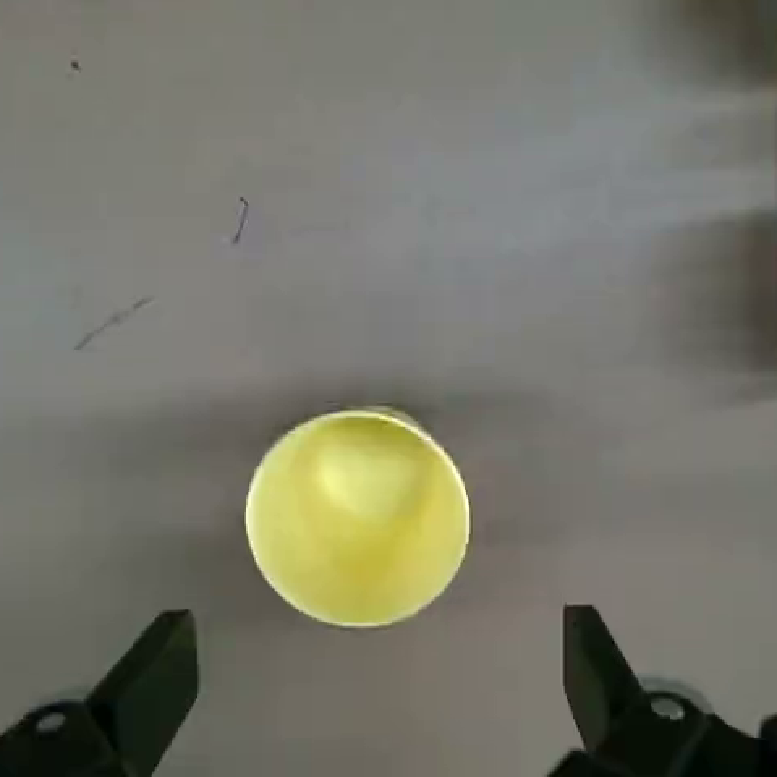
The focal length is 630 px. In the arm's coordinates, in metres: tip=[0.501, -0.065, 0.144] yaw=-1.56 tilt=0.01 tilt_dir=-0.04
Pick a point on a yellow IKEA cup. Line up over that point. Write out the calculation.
Yellow IKEA cup: at (356, 515)
Going straight down, the gripper lands at: (402, 480)
Gap right in the picture ≈ -0.021 m
Gap up in the picture ≈ -0.017 m
Picture right, in the arm's axes = (cos(yaw), sin(yaw)) = (cos(-1.56), sin(-1.56)) = (0.011, -1.000)
Picture up, in the arm's axes = (-sin(yaw), cos(yaw)) = (1.000, 0.011)
Move = gap right × picture right + gap up × picture up = -0.021 × (0.011, -1.000) + (-0.017) × (1.000, 0.011) = (-0.017, 0.021) m
New position = tip + move = (0.501, -0.065) + (-0.017, 0.021) = (0.484, -0.044) m
Length of the move = √((-0.017)² + 0.021²) = 0.027 m
Lined up already (within 0.02 m)? 0.027 ≥ 0.02, so no
